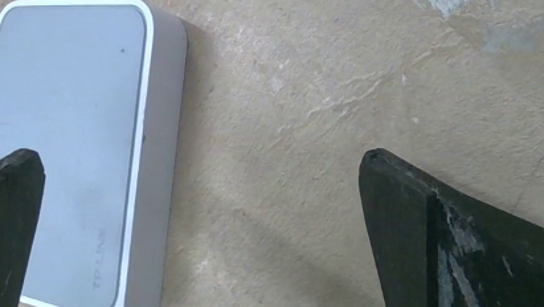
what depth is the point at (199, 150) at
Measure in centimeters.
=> 19.1
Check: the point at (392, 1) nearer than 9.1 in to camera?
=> yes
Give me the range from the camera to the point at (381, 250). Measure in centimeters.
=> 13.8
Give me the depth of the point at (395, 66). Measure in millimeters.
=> 169
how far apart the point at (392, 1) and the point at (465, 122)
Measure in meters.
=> 0.040
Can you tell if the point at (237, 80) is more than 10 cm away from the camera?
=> yes
